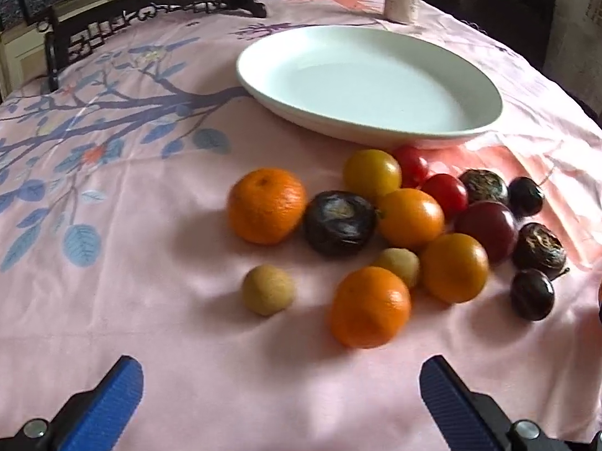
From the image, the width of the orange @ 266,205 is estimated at 4.1 cm.
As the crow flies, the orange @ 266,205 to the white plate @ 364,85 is 20.7 cm.
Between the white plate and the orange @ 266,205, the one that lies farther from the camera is the white plate.
